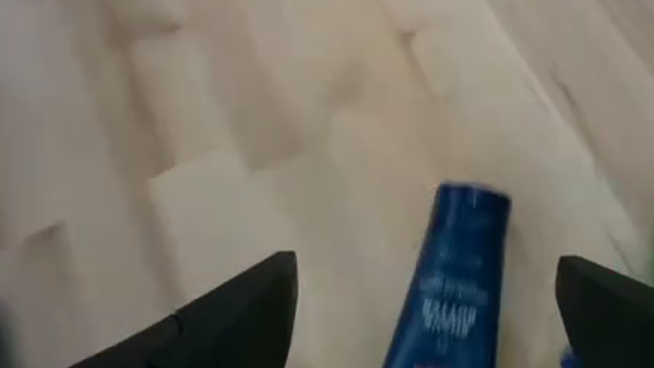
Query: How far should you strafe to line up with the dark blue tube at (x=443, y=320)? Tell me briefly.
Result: 11 mm right, roughly.
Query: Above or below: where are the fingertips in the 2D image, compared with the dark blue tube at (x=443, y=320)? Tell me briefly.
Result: In the 2D image, the fingertips are above the dark blue tube at (x=443, y=320).
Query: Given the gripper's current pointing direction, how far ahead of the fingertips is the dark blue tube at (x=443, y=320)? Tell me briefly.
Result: Something like 49 mm.
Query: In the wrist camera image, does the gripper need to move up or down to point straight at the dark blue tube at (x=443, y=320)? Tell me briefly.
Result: Go down.
